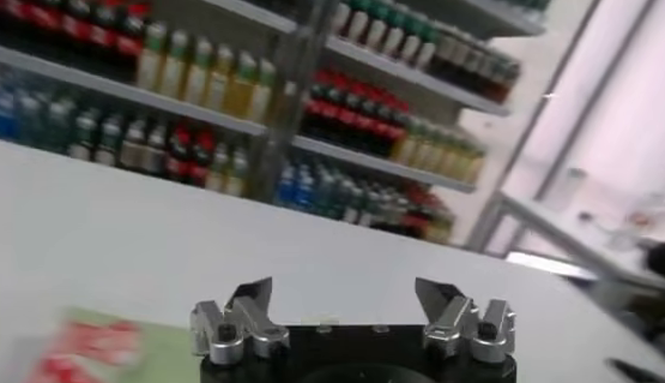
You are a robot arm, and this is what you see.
lens-to-shirt seen at (115, 358) distance: 274 millimetres.
lens-to-point at (203, 23) distance: 1470 millimetres.
lens-to-point at (127, 294) distance: 336 millimetres.
lens-to-point at (599, 169) distance: 2781 millimetres.
lens-to-point at (171, 39) distance: 1217 millimetres.
